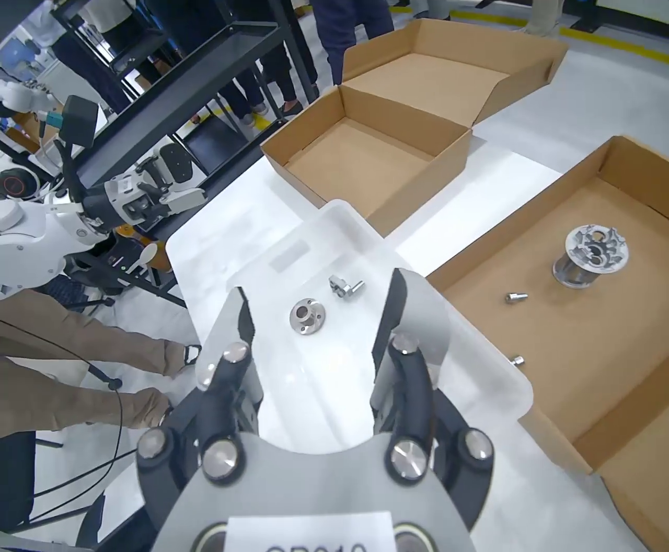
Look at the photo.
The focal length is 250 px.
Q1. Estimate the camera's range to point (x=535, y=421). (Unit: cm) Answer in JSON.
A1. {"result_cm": 21.1}

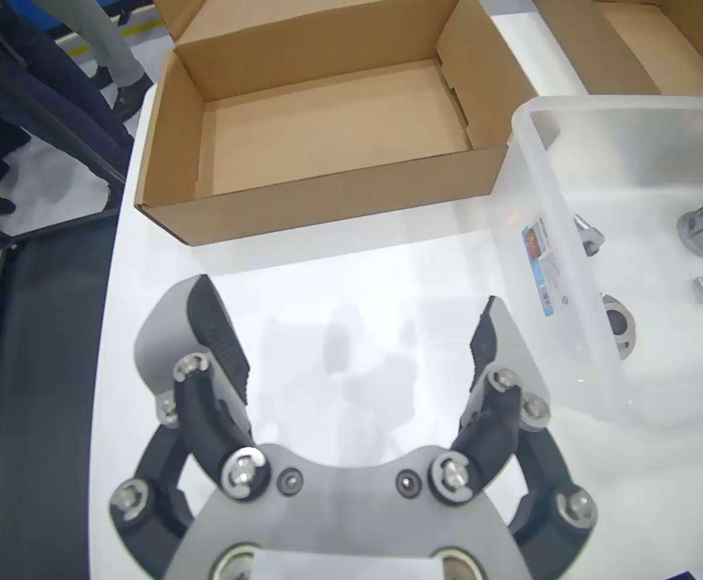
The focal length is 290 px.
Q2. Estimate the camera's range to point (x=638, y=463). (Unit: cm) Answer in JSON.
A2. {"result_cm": 19.6}

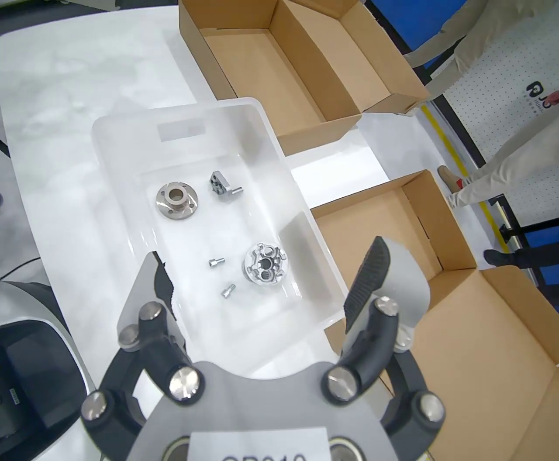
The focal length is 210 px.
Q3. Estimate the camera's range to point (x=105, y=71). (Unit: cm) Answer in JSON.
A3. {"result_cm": 32.9}

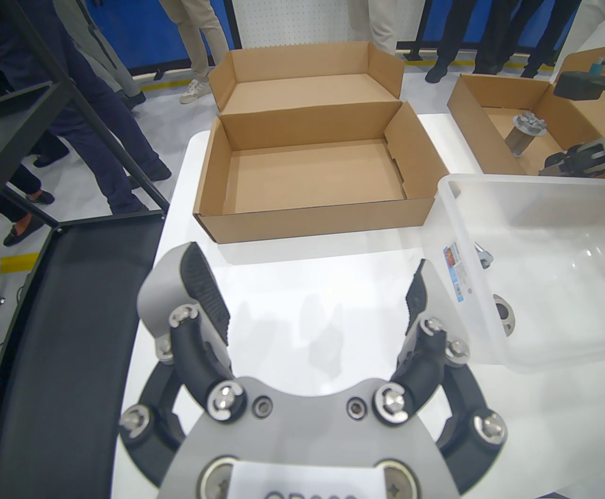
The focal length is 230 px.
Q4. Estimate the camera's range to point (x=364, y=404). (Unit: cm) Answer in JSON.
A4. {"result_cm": 6.1}

